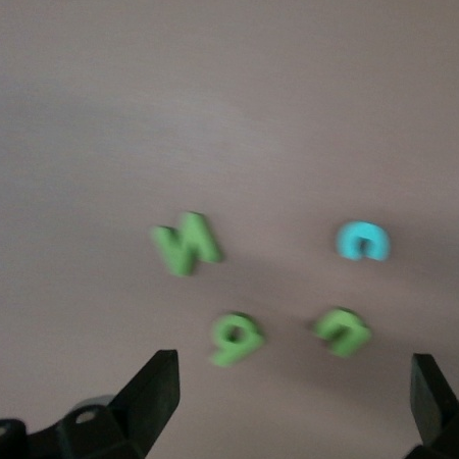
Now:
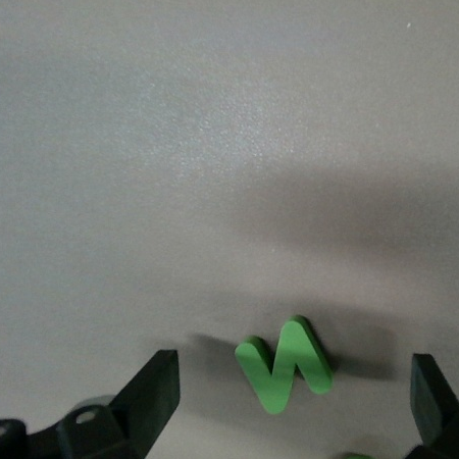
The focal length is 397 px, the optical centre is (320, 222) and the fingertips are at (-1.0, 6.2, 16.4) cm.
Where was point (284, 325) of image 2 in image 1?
[186, 216]
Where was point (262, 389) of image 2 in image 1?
[171, 258]
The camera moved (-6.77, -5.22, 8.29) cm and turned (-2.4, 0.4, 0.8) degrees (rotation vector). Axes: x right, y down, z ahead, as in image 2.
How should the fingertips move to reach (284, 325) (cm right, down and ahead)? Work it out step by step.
Match in image 1: (186, 216)
Lens distortion: small
With the camera's turn undone = (186, 216) rotated by (2.4, -0.4, -0.8) degrees = (183, 201)
Parallax in y = 201 − 325 = -124 px
Pixels from centre = 201 − 222 = -21 px
Depth = (focal length × move down − pixels from centre × move ahead) ÷ parallax = (397 × (-5.22) − (-21) × 8.29) ÷ (-124) = (-2072.34 − (-174.09)) ÷ (-124) = -1898.25 ÷ (-124) = 15.3 cm
Right of the camera = (x − centre x) × depth ÷ focal length = (284 − 320) × 15.3 ÷ 397 = -1.4 cm
Down from the camera = (y − centre y) × depth ÷ focal length = (325 − 222) × 15.3 ÷ 397 = 4.0 cm
From the fingertips = (right, down, depth) − fingertips = (-1.4, 4.0, 15.3) − (-1.0, 6.2, 16.4) = (-0.4, -2.2, -1.1) cm
If I closed now, would that point be between the fingertips? no
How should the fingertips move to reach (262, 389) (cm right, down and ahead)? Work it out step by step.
Match in image 1: (171, 258)
Lens distortion: small
With the camera's turn undone = (171, 258) rotated by (2.4, -0.4, -0.8) degrees = (169, 243)
Parallax in y = 243 − 389 = -146 px
Pixels from centre = 243 − 222 = 21 px
Depth = (focal length × move down − pixels from centre × move ahead) ÷ parallax = (397 × (-5.22) − 21 × 8.29) ÷ (-146) = (-2072.34 − 174.09) ÷ (-146) = -2246.43 ÷ (-146) = 15.4 cm
Right of the camera = (x − centre x) × depth ÷ focal length = (262 − 320) × 15.4 ÷ 397 = -2.2 cm
Down from the camera = (y − centre y) × depth ÷ focal length = (389 − 222) × 15.4 ÷ 397 = 6.5 cm
From the fingertips = (right, down, depth) − fingertips = (-2.2, 6.5, 15.4) − (-1.0, 6.2, 16.4) = (-1.2, 0.3, -1.0) cm
If I closed now, would that point be between the fingertips? yes
